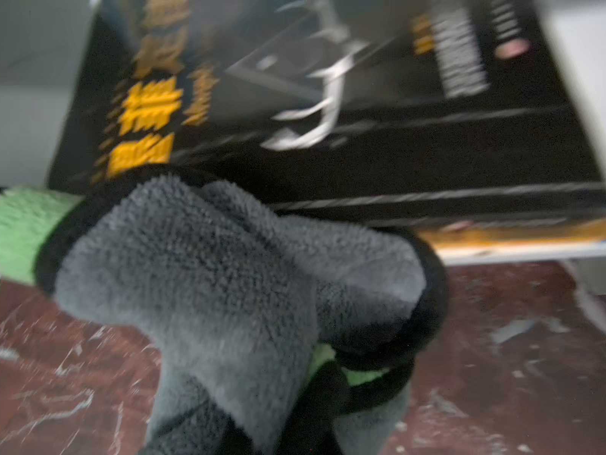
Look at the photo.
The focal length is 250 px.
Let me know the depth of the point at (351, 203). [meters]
The depth is 0.092 meters.
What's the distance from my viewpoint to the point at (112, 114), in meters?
I'd estimate 0.116 meters.
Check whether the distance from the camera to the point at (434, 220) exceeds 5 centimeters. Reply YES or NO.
YES
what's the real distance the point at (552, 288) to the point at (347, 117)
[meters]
About 0.219 meters, straight-line.
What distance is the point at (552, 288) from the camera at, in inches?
Somewhere near 8.3 inches.
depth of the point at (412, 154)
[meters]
It's 0.095 meters away.
